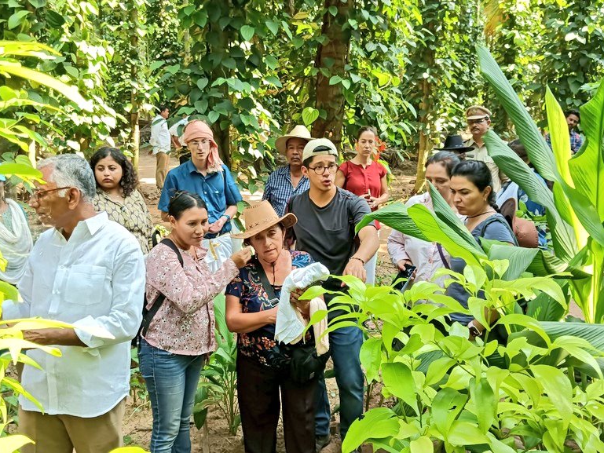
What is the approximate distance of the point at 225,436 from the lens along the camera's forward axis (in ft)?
13.7

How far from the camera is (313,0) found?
18.8ft

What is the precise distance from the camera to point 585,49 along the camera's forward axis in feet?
30.2

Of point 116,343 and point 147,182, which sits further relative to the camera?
point 147,182

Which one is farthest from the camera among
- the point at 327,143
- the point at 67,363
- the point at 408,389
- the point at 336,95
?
the point at 336,95

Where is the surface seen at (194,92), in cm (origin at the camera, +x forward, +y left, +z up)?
(544, 87, 109)

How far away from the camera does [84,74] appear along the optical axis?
6992mm

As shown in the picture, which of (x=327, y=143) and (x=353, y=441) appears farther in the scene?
(x=327, y=143)

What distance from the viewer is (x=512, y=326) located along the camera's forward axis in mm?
2277

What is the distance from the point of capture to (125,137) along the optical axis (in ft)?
41.5

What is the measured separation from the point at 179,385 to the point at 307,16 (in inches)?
166

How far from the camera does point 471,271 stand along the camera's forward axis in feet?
4.84

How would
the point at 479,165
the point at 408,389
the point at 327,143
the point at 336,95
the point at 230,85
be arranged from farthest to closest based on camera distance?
the point at 336,95
the point at 230,85
the point at 327,143
the point at 479,165
the point at 408,389

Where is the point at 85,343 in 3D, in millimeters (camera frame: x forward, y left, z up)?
(2515, 819, -442)

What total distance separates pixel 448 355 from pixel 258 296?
200 centimetres

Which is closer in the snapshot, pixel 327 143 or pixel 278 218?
pixel 278 218

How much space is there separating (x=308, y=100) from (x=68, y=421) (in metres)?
4.66

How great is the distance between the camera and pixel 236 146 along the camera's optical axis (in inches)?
227

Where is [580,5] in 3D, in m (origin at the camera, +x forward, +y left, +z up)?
(9.05, -3.66, 2.92)

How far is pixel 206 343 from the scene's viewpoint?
10.8 feet

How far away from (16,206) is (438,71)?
30.2 feet

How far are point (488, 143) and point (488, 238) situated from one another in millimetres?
1007

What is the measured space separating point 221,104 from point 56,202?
297 centimetres
